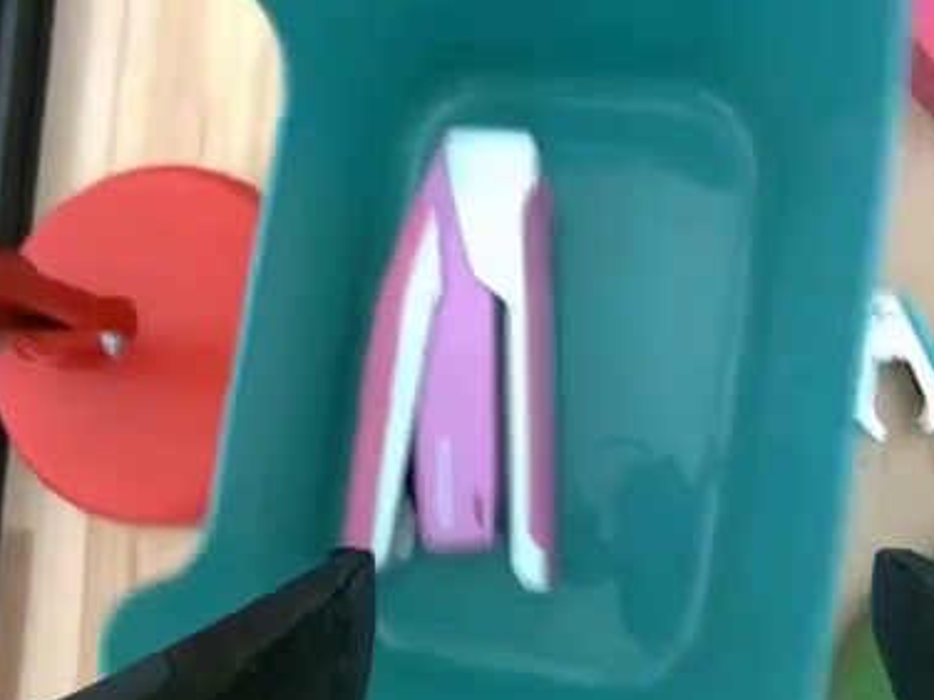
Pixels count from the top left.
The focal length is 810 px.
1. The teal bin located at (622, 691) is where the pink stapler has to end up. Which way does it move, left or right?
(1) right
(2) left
(1) right
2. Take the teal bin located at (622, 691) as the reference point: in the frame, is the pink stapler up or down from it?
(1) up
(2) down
(1) up
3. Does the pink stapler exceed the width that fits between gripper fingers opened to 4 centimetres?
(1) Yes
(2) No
(1) Yes
